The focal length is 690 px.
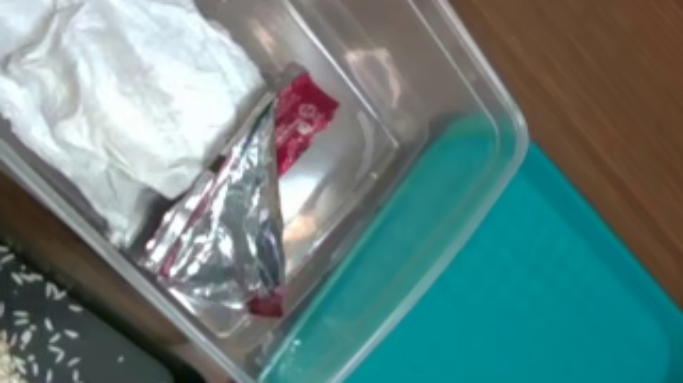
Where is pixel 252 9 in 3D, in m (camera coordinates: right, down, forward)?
(-0.050, -0.100, 0.383)

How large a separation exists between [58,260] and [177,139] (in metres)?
0.09

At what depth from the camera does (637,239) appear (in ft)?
1.73

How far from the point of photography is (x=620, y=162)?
20.36 inches

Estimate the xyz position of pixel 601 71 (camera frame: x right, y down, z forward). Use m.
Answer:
(0.187, -0.087, 0.508)

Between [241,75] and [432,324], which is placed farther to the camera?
[432,324]

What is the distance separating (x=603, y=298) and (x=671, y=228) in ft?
0.30

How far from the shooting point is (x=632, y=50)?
0.52 meters

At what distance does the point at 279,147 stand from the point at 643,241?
0.33 m

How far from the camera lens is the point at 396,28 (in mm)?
367

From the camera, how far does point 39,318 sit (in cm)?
33.2

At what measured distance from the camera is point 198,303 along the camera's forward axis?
355mm

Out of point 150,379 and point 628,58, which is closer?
point 150,379

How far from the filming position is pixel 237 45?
352 millimetres

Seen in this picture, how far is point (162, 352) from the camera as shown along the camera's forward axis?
1.181 ft

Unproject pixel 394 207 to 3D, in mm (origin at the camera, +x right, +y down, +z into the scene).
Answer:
(31, 10, 406)

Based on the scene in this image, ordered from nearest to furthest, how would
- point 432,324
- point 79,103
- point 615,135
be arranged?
point 79,103 → point 432,324 → point 615,135

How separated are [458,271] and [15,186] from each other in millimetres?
266

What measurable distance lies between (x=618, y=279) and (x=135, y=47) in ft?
1.24

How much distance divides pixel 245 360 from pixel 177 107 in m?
0.14

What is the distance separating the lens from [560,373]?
0.49 m

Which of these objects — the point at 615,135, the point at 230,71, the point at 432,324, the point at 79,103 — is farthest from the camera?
the point at 615,135
